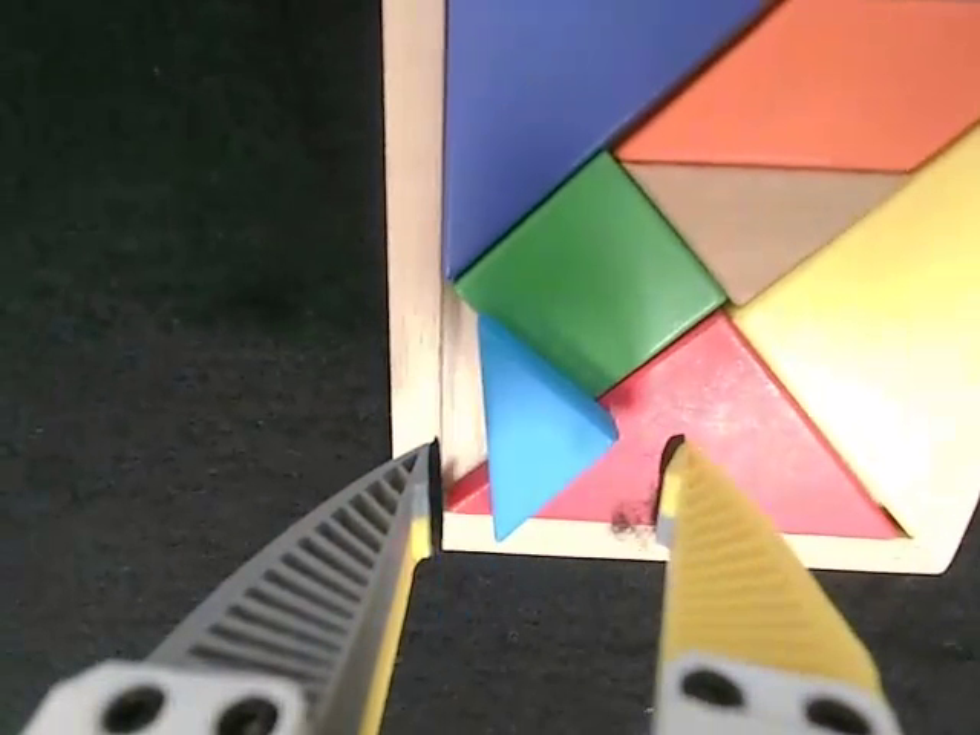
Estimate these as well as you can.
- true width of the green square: 0.033 meters.
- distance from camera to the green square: 0.126 meters.
